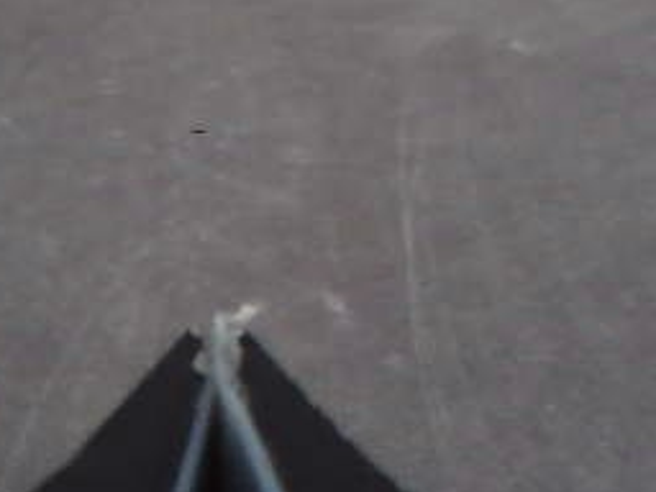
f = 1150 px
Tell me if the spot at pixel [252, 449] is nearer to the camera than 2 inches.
No
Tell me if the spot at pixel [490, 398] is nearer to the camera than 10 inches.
No
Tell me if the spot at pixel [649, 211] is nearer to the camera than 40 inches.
Yes
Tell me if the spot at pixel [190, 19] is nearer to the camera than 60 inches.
Yes
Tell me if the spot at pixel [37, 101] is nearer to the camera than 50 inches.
Yes
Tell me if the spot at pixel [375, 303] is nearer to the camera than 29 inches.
Yes
